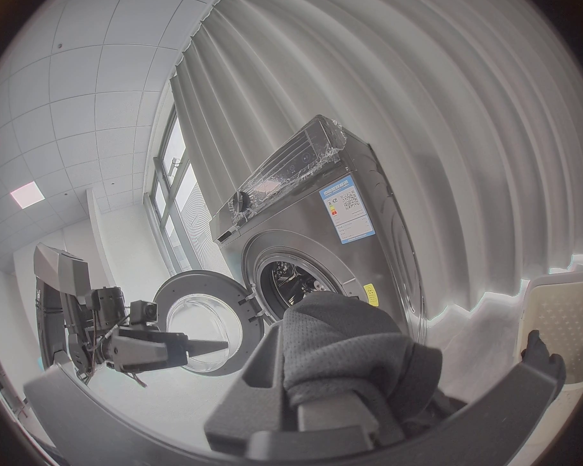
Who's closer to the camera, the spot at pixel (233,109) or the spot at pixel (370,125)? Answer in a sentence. Between the spot at pixel (370,125) and the spot at pixel (233,109), the nearer to the camera turns out to be the spot at pixel (370,125).
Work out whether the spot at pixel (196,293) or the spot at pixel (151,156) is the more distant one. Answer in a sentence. In this photo, of the spot at pixel (196,293) and the spot at pixel (151,156), the more distant one is the spot at pixel (151,156).
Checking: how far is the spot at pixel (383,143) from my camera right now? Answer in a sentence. The distance between the camera and the spot at pixel (383,143) comes out to 54.7 cm.
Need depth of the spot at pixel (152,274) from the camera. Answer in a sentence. The camera is separated from the spot at pixel (152,274) by 285.6 cm.
